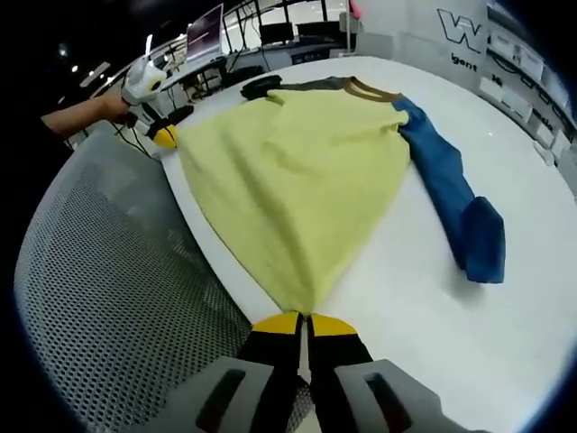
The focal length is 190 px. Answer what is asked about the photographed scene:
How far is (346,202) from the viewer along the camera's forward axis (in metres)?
0.166

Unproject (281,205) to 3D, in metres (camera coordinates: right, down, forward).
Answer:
(-0.015, -0.018, 0.165)

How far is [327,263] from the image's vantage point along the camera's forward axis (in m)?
0.136

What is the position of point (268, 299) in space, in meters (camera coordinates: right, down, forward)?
(-0.023, 0.054, 0.132)

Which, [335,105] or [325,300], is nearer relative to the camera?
[325,300]

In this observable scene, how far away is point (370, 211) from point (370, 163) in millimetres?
65

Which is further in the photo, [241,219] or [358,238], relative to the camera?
[241,219]

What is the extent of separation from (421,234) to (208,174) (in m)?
0.242

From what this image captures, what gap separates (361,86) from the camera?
32.4 centimetres

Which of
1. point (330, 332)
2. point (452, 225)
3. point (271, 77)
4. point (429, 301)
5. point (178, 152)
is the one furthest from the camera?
point (271, 77)

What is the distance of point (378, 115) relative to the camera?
0.250 m

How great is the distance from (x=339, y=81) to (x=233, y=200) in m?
0.375

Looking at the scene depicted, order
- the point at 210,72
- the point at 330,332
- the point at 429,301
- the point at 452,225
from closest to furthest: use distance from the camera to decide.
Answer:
the point at 330,332 → the point at 429,301 → the point at 452,225 → the point at 210,72

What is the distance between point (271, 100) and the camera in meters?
0.319

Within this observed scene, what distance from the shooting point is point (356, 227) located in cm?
15.1

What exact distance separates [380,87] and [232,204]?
0.447m

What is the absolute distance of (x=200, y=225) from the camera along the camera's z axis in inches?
7.01

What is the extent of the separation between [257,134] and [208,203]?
12.5 centimetres

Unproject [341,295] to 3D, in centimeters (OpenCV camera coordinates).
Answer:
(3.0, 5.0, 12.7)

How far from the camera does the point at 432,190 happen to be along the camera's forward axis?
0.163 metres

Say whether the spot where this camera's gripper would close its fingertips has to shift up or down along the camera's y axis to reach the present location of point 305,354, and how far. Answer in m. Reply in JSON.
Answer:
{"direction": "down", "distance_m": 0.029}

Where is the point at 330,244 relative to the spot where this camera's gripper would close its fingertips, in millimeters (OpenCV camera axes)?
(13, -40, 16)

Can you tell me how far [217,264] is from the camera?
152 millimetres

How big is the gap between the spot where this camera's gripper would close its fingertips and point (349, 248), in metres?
0.049

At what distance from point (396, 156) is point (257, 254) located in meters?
0.184

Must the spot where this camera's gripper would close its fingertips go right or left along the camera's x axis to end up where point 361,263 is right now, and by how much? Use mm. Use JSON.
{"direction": "right", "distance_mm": 36}

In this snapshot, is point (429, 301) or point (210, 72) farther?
point (210, 72)
